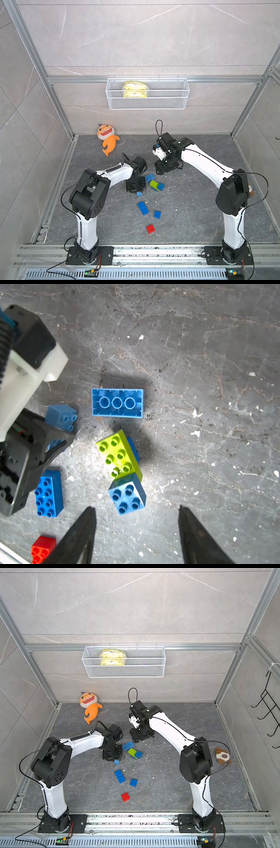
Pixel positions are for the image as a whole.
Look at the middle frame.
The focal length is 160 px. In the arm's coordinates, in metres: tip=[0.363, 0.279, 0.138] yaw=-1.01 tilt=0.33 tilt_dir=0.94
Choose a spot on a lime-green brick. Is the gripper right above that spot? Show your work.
Lime-green brick: at (117, 453)
Where the gripper would land: (152, 448)
Error right in the picture: about -0.038 m
Error up in the picture: about 0.005 m (measured parallel to the ground, though from here the point appears below the landing spot)
Picture right, in the arm's axes = (cos(yaw), sin(yaw)) = (cos(-1.01), sin(-1.01)) = (0.532, -0.847)
Picture up, in the arm's axes = (-sin(yaw), cos(yaw)) = (0.847, 0.532)
Move = error right * picture right + error up * picture up = -0.038 * (0.532, -0.847) + 0.005 * (0.847, 0.532) = (-0.016, 0.035) m
Target = tip + move = (0.363, 0.279) + (-0.016, 0.035) = (0.347, 0.314) m
Length of the move = sqrt((-0.016)^2 + 0.035^2) = 0.038 m
Lined up (within 0.02 m)? 0.038 >= 0.02, so no
